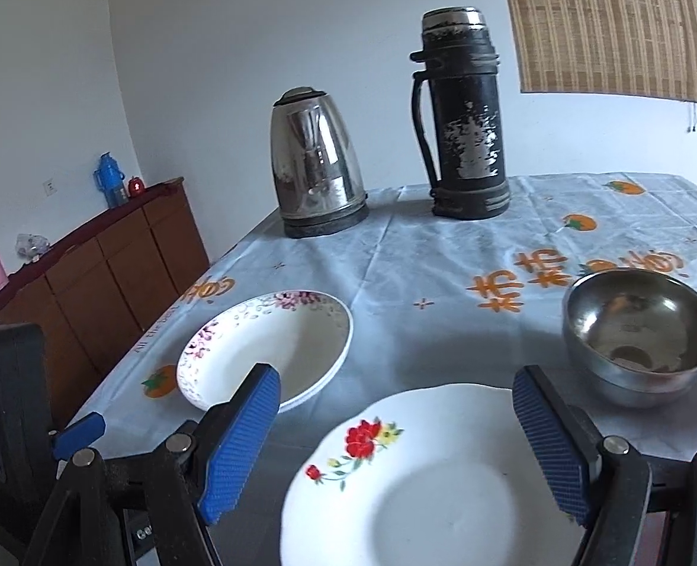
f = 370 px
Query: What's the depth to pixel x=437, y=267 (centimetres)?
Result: 43.6 centimetres.
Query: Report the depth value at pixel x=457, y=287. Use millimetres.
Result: 388 millimetres.
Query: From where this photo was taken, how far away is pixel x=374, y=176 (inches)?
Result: 75.3 inches.
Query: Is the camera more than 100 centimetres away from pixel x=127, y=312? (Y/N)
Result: Y.
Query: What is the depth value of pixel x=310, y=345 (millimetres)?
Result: 353 millimetres.
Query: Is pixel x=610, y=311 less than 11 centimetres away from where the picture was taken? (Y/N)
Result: N.
